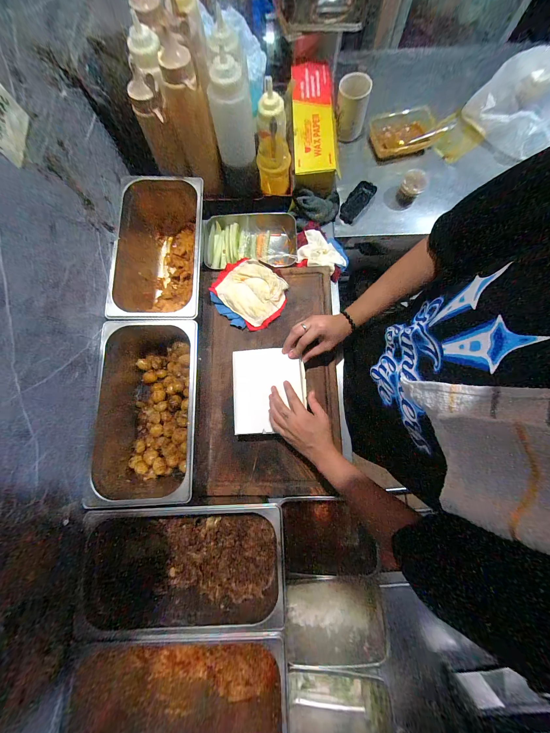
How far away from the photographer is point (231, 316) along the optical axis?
1.826 feet

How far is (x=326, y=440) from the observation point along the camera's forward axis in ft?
1.41

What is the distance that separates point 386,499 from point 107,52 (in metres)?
0.90

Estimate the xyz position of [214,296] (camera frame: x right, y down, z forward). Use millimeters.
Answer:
(-142, -164, 561)

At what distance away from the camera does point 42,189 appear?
34.0 centimetres

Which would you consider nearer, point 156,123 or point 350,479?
point 350,479

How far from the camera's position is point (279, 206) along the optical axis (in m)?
0.63

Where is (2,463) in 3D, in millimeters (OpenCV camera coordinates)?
(-319, 114, 282)

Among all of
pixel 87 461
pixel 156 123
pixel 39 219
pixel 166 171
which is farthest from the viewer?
pixel 166 171

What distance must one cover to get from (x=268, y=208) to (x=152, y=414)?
59.1cm

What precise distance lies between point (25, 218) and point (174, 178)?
29.8cm

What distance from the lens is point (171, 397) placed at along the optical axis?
1.709ft

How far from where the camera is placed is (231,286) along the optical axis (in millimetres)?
561

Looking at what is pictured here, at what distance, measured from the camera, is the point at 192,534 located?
1.423 ft

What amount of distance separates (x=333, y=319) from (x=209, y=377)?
29.6 centimetres

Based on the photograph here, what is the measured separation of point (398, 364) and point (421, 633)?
0.58 meters

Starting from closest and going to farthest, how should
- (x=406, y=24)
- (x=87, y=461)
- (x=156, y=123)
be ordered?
1. (x=87, y=461)
2. (x=156, y=123)
3. (x=406, y=24)

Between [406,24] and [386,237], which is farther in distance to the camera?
[406,24]

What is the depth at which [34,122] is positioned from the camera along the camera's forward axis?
12.92 inches

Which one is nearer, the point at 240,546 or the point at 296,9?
the point at 240,546

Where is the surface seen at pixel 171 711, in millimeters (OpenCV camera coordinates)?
(-172, 576, 400)

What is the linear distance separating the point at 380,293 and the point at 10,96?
1.912 ft

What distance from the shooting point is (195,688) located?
16.82 inches
